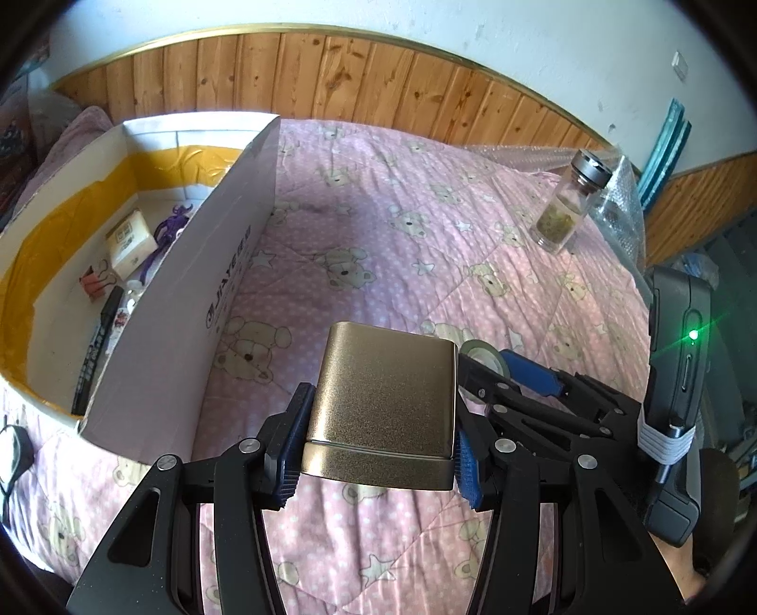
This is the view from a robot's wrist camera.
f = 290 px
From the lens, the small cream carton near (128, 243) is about 20.6 centimetres away.
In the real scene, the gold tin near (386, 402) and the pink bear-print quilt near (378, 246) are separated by 25.5 centimetres, point to point.
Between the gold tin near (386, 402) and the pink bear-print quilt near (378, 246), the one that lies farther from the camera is the pink bear-print quilt.
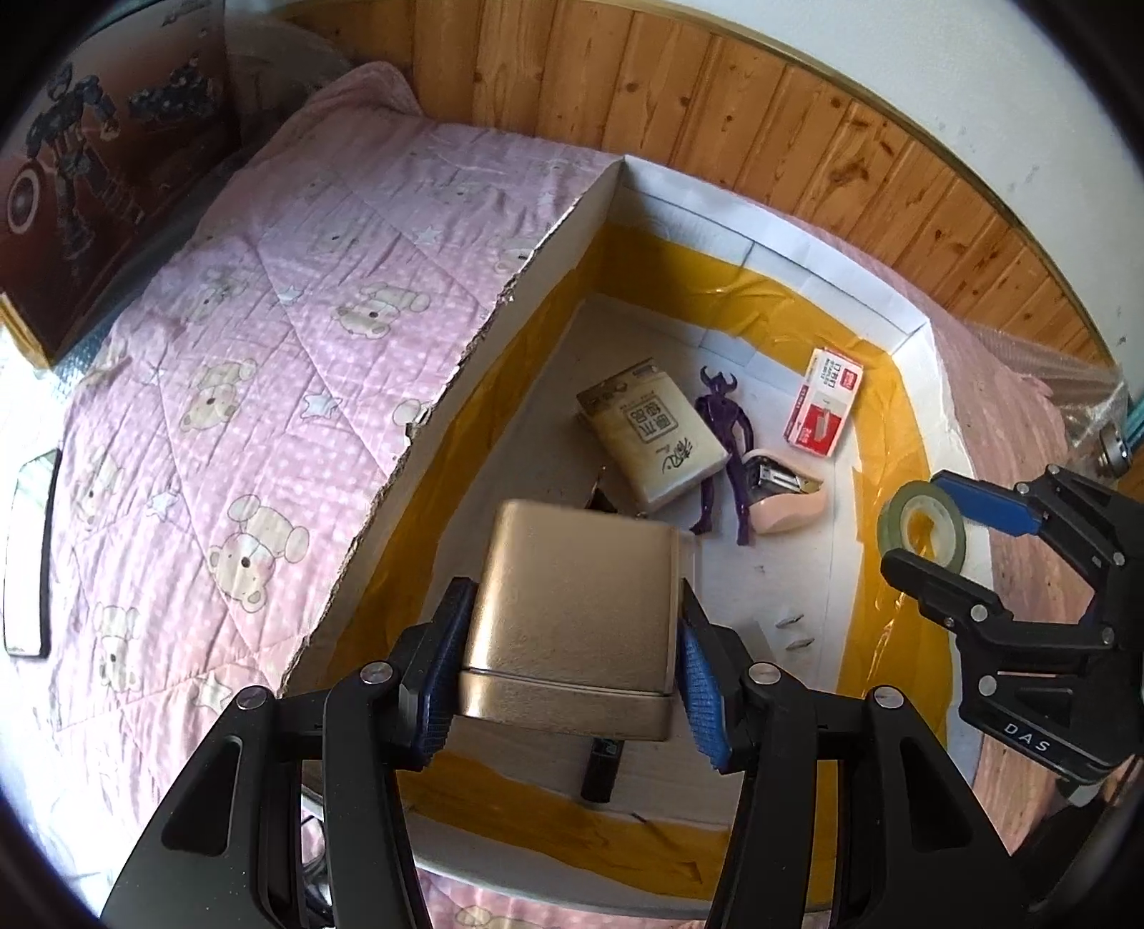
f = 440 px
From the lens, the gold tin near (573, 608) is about 8.5 centimetres away.
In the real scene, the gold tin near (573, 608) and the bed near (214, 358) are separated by 31.9 centimetres, point to point.
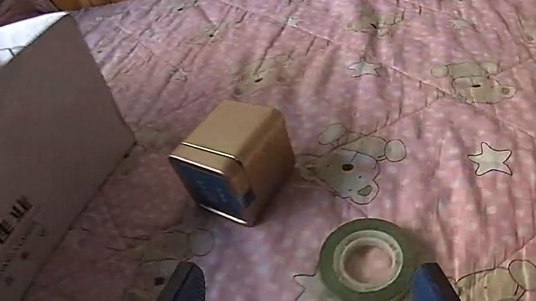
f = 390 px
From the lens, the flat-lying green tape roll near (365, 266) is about 18.4 centimetres away.
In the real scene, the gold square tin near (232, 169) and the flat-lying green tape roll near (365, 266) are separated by 8.1 centimetres, point to point.
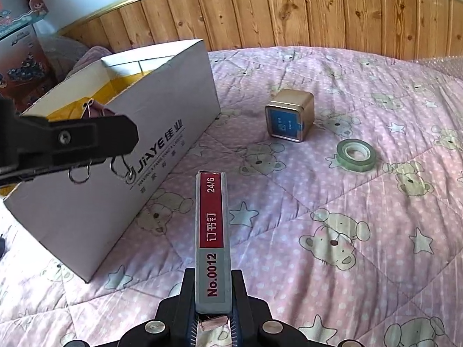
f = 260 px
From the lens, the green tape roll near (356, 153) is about 26.4 centimetres away.
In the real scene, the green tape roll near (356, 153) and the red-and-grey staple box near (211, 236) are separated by 24.1 centimetres, point to point.
